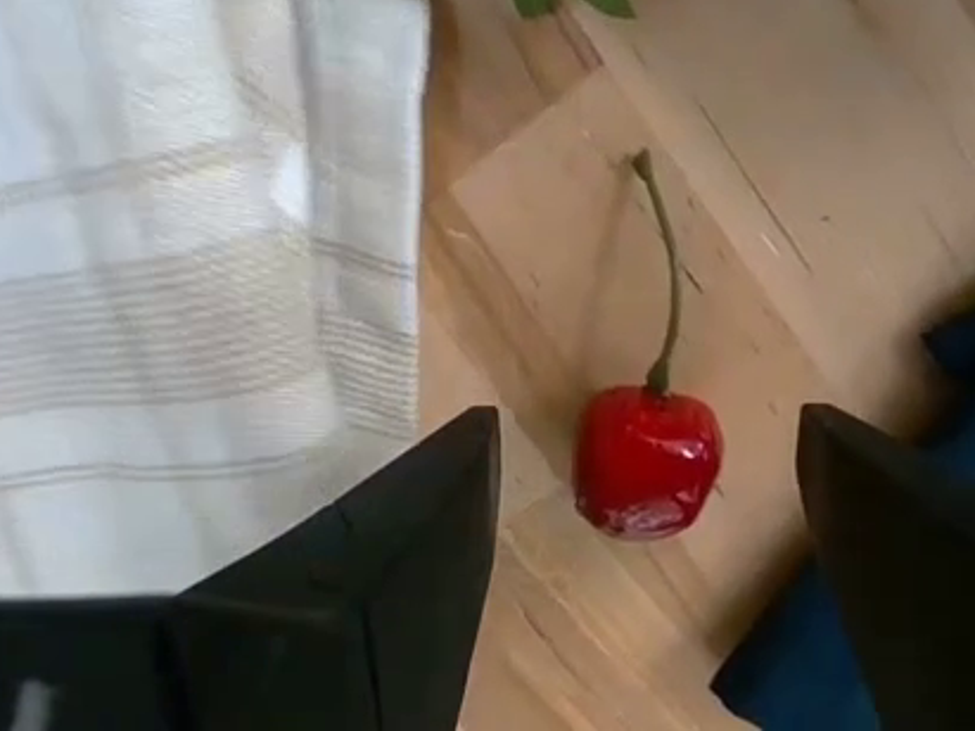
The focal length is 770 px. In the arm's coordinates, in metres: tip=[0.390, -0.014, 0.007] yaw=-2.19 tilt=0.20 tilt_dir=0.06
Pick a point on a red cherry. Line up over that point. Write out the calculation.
Red cherry: at (644, 459)
Where the gripper would land: (662, 435)
Offset right in the image: about -0.002 m
Offset up in the image: about -0.002 m
Image right, in the arm's axes = (cos(yaw), sin(yaw)) = (cos(-2.19), sin(-2.19)) = (-0.580, -0.814)
Image up, in the arm's axes = (-sin(yaw), cos(yaw)) = (0.814, -0.580)
Move = offset right * image right + offset up * image up = -0.002 * (-0.580, -0.814) + (-0.002) * (0.814, -0.580) = (0.000, 0.003) m
New position = tip + move = (0.390, -0.014) + (0.000, 0.003) = (0.390, -0.011) m
Distance to move = sqrt(0.000^2 + 0.003^2) = 0.003 m
Lined up before moving (within 0.02 m)? 0.003 < 0.02, so yes
